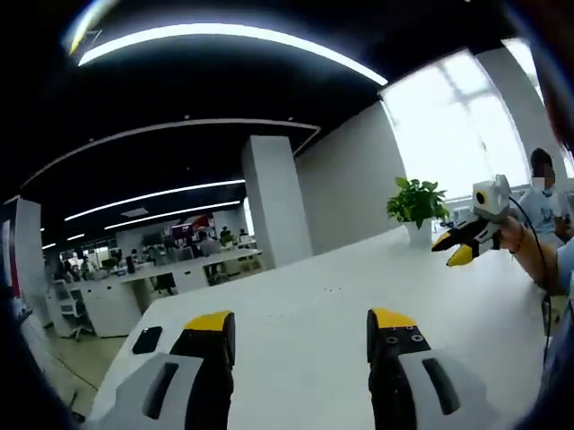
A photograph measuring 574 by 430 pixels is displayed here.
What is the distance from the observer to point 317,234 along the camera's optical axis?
3279 mm

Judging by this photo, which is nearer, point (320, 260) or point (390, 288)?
point (390, 288)

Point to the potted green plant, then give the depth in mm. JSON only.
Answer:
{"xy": [417, 205], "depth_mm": 771}

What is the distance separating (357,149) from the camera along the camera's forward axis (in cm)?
231.1

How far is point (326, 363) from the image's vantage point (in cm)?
24.4

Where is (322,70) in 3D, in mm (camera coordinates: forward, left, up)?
(1505, -282, 1633)

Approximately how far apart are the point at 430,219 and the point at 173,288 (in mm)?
3018

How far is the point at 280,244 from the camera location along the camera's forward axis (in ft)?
8.385

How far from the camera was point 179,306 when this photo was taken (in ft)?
1.969

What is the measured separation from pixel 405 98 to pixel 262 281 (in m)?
2.322

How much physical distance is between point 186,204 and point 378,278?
4283 mm

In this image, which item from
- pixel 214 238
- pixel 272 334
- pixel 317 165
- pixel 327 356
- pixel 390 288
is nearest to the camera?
pixel 327 356

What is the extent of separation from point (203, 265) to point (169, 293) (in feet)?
3.675

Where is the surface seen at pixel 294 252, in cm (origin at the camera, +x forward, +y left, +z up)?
(263.5, 1.6, -38.6)

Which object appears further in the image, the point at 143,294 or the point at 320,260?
the point at 143,294

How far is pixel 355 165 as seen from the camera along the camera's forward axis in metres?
2.387

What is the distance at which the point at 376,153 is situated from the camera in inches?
82.23

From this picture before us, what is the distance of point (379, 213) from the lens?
2.218 metres
